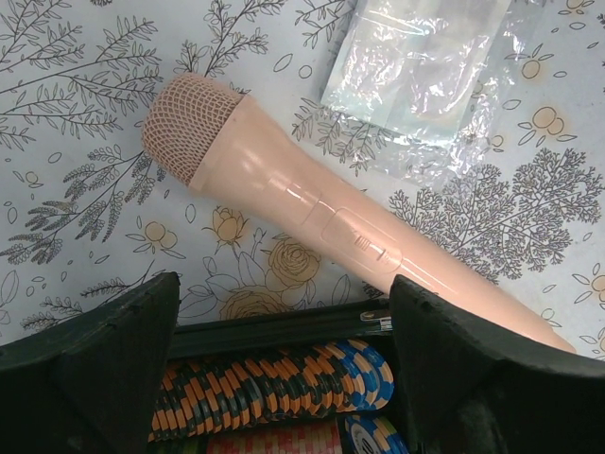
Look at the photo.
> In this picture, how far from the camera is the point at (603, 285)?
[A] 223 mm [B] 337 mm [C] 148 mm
[A]
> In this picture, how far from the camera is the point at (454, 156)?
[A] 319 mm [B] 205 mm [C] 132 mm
[B]
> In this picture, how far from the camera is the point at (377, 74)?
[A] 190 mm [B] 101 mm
[A]
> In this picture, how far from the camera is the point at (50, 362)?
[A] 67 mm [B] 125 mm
[A]
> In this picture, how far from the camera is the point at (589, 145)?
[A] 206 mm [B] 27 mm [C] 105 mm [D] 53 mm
[A]
